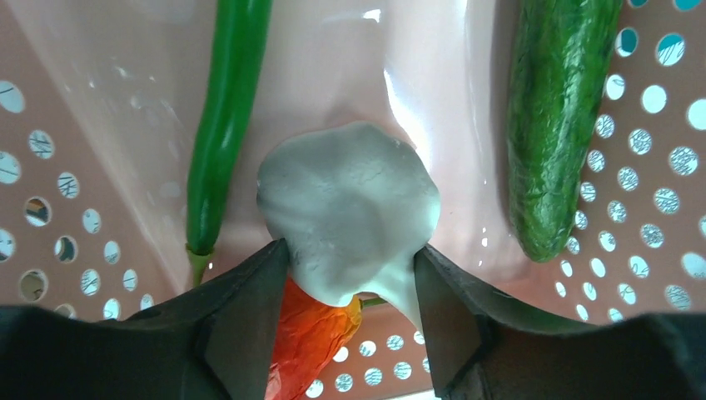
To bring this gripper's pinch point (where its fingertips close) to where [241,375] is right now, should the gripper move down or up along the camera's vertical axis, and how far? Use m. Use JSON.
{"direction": "down", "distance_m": 0.025}

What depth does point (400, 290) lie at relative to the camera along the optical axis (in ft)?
0.46

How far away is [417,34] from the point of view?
0.13 meters

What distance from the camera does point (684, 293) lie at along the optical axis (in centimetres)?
11.8

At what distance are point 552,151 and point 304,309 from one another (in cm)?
11.6

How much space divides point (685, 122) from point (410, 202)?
0.09 m

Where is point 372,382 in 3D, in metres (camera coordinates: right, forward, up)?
(0.009, 0.176, -0.088)

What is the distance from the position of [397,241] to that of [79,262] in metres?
0.11

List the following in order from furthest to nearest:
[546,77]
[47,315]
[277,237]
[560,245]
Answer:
[560,245]
[277,237]
[546,77]
[47,315]

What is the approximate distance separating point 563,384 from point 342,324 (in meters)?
0.12

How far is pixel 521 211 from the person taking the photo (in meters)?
0.15

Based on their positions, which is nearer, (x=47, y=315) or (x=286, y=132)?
(x=47, y=315)

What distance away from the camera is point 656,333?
34 millimetres

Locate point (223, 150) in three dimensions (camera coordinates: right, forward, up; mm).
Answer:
(-47, 127, 19)

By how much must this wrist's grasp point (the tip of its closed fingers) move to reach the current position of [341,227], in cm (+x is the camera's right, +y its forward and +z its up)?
(-0.3, -1.5, 1.0)

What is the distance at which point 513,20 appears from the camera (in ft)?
0.42

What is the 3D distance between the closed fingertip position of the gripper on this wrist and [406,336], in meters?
0.07

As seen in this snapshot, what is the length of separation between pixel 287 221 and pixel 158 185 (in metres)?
0.06

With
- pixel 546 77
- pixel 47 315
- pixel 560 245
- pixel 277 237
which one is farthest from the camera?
pixel 560 245

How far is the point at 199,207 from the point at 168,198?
0.071ft

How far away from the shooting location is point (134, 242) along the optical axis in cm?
15.0

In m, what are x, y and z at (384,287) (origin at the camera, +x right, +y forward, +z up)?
(0.011, 0.140, -0.033)

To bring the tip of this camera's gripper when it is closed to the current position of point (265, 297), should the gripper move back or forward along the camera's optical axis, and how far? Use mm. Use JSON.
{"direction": "back", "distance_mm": 40}

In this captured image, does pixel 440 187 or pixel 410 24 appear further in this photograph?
pixel 440 187

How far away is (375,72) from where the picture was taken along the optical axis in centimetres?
13.3

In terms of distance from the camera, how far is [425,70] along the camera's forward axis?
0.14 m

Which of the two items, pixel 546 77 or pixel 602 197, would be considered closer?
pixel 546 77
